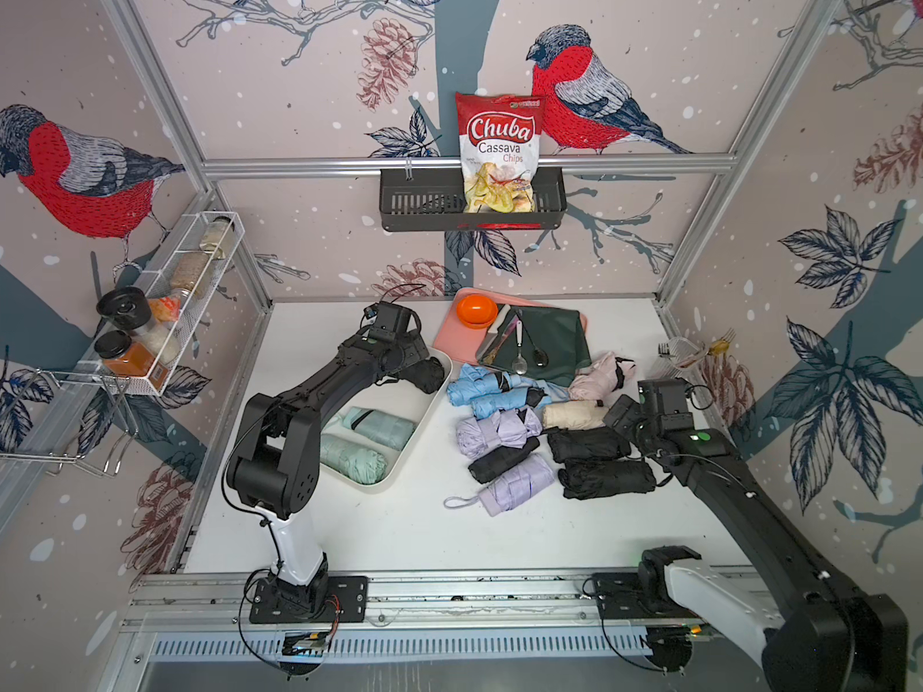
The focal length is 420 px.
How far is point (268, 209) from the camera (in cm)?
106.8
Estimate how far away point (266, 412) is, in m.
0.50
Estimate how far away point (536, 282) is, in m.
1.24
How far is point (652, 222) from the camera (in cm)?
111.4
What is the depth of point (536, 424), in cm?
90.4
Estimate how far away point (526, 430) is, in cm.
90.3
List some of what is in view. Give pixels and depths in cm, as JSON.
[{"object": "orange plastic bowl", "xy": [474, 312], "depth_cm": 114.5}, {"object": "dark green cloth", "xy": [551, 343], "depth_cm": 110.5}, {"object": "pink plastic tray", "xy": [463, 292], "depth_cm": 123.8}, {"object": "metal spoon", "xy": [519, 365], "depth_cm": 107.8}]
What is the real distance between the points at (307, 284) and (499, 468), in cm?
76.5
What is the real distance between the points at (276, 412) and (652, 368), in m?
0.88
